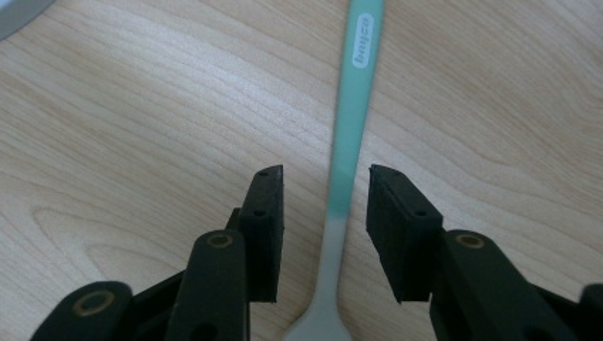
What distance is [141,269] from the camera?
13.3 cm

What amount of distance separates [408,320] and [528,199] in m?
0.08

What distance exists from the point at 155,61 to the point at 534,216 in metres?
0.18

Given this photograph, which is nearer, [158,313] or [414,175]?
[158,313]

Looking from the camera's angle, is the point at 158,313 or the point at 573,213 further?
the point at 573,213

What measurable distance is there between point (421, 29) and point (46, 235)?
189 mm

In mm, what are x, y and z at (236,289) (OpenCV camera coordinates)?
(-11, 21, 55)

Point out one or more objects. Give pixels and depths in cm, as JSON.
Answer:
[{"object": "slim utensil", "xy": [350, 135], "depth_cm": 13.5}]

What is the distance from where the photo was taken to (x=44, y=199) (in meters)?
0.13

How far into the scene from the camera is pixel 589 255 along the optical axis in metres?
0.14

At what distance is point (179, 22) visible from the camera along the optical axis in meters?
0.14

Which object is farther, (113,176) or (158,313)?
(113,176)

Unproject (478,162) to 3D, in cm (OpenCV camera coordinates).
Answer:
(8.0, -0.3, 13.8)

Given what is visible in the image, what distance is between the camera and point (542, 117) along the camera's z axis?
0.14 m

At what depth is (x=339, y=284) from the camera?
13.5cm

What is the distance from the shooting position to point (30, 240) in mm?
132

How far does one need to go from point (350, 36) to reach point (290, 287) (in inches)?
4.46

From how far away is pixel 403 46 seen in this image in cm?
13.9
